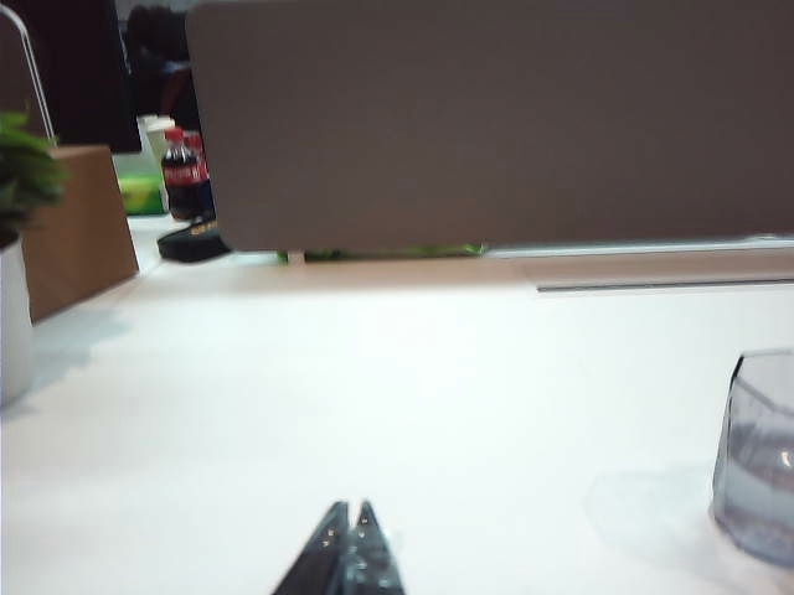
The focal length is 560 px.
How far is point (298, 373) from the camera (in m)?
0.54
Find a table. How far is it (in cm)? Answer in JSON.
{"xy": [372, 409], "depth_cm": 48.2}
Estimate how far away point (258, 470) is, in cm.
41.4
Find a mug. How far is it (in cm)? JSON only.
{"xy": [761, 464], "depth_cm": 30.7}
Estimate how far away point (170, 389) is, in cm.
52.3
